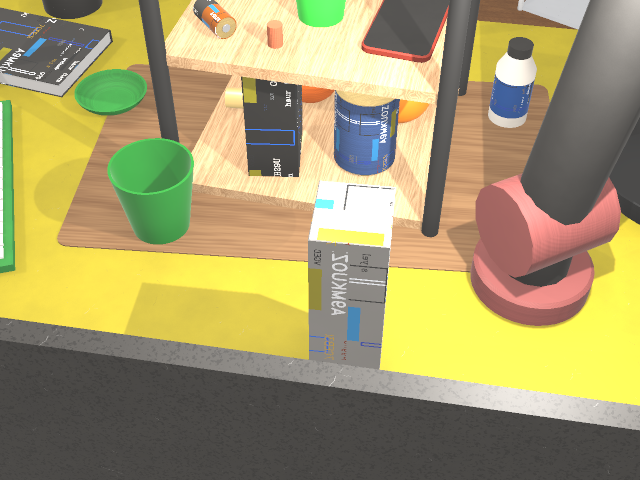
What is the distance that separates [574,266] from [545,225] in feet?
0.386

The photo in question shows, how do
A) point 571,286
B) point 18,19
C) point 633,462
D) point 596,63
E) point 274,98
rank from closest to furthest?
point 633,462 < point 596,63 < point 571,286 < point 274,98 < point 18,19

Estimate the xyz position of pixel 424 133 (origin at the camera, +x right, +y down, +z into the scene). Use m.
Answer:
(0.131, -0.133, 1.083)

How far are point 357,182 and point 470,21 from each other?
25.6 centimetres

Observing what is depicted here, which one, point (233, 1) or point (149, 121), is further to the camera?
point (149, 121)

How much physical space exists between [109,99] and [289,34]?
0.336 metres

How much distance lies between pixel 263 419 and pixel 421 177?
461 mm

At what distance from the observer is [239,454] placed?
27.22 inches

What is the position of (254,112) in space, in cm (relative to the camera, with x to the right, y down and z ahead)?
(-7.2, -14.1, 95.9)

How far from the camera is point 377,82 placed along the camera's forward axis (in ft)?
2.824

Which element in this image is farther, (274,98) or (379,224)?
(274,98)

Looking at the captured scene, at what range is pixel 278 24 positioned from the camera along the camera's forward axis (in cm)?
88.9

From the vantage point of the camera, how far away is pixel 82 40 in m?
1.217

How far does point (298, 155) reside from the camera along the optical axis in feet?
3.287

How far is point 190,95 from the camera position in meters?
1.159

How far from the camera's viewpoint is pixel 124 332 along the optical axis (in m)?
0.883

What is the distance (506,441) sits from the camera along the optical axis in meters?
0.615
